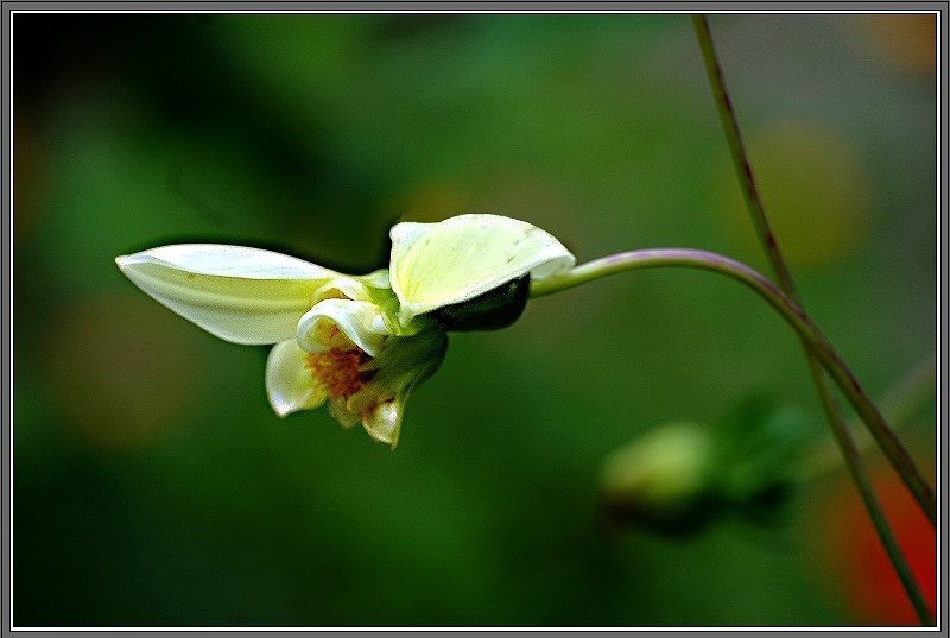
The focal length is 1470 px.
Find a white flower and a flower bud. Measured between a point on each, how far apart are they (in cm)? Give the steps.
White flower: at (354, 311), depth ≈ 25.9 cm
Flower bud: at (705, 471), depth ≈ 38.6 cm
Gap in the image plane ≈ 9.2 cm
Depth gap = 38.6 - 25.9 = 12.7 cm
Distance = √(gap in the image plane² + depth gap²) = √(9.2² + 12.7²) = 15.7 cm
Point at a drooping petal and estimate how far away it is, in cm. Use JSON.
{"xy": [229, 289], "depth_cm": 26.0}
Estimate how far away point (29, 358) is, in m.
0.465
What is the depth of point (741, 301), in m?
0.532
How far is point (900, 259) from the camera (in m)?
0.549
